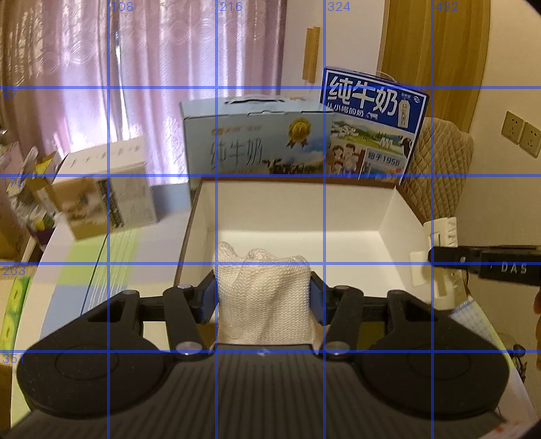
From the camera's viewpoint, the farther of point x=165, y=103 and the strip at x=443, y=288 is point x=165, y=103.
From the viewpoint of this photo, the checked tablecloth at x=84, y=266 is 353mm away.
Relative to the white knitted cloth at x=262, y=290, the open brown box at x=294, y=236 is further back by 329mm.
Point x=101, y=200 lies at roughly 374mm from the camera.
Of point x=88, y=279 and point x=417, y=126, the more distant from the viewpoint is point x=417, y=126.
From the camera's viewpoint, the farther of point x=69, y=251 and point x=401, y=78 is point x=401, y=78.
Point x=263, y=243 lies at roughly 437mm from the camera.
